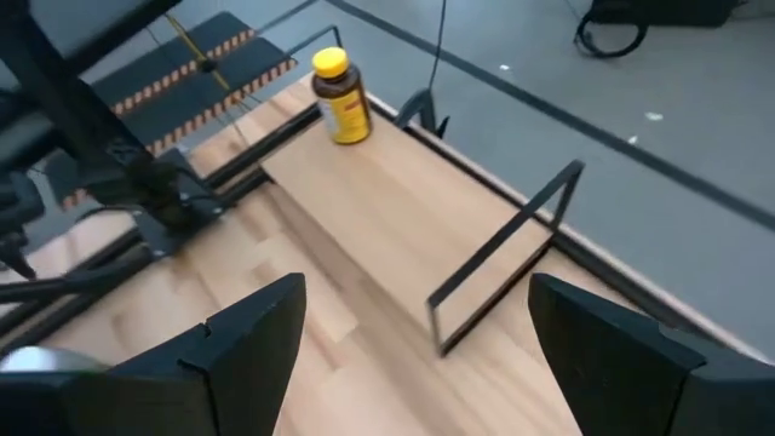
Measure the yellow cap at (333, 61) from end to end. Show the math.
True size ≈ 4.4 cm
Opposite edges: (315, 68), (346, 57)
Size in pixels = √((346 − 315)² + (68 − 57)²) = 33 px
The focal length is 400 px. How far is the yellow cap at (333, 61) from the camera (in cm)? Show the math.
Depth = focal length × true size ÷ size in pixels = 400 × 4.4 ÷ 33 = 53.3 cm
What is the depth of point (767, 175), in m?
1.459
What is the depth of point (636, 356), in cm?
6.8
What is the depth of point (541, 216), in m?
0.533
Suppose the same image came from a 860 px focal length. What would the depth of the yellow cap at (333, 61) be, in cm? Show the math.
Depth = focal length × true size ÷ size in pixels = 860 × 4.4 ÷ 33 = 114.7 cm
